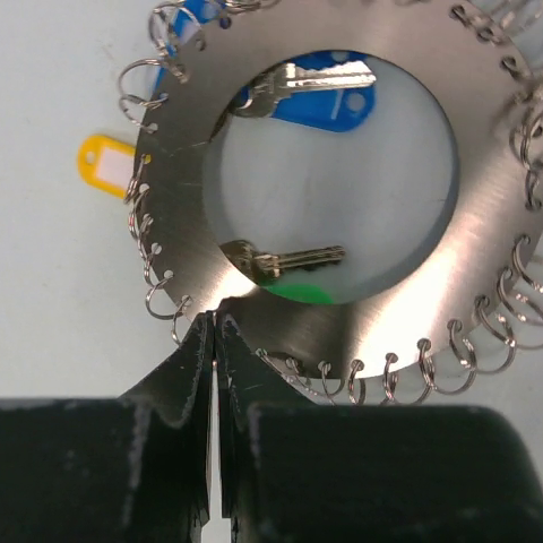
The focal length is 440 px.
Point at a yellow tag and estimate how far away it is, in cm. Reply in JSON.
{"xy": [110, 165], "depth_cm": 19.7}
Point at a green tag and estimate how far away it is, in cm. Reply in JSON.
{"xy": [299, 292], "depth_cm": 17.3}
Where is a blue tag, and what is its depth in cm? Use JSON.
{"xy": [316, 96], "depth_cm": 16.2}
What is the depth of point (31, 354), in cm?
22.8
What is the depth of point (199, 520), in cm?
7.5
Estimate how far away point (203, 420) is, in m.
0.076
